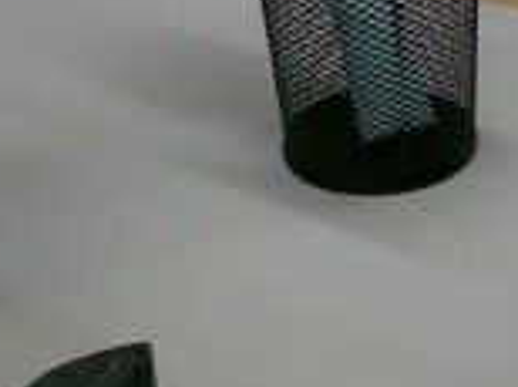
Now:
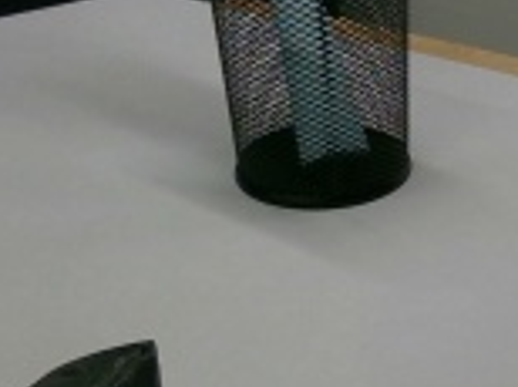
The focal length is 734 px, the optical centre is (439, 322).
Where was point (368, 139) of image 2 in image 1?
[437, 114]
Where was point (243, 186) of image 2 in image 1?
[297, 172]
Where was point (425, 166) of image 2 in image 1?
[492, 135]
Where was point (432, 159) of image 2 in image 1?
[498, 127]
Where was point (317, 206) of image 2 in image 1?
[380, 191]
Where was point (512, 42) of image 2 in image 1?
out of view
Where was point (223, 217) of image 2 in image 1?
[273, 206]
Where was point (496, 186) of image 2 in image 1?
out of view
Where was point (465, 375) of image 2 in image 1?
out of view
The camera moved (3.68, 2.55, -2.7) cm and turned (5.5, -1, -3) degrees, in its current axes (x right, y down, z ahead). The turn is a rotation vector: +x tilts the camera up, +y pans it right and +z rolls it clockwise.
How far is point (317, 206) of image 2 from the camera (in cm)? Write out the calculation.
In image 1: (380, 191)
Lens distortion: small
Without the rotation = (380, 191) rotated by (-5.5, 1, 3) degrees = (399, 260)
Parallax in x = 399 - 317 = 82 px
Pixels from centre = 399 - 439 = -40 px
Depth = (focal length * move right - pixels from centre * move ahead) / parallax = (734 * 3.68 - (-40) * (-2.7)) / 82 = (2701.12 - 108) / 82 = 2593.12 / 82 = 31.6 cm
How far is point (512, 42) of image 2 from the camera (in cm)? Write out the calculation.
In image 1: out of view, so can't triangulate
Estimated depth ~ 159.5 cm
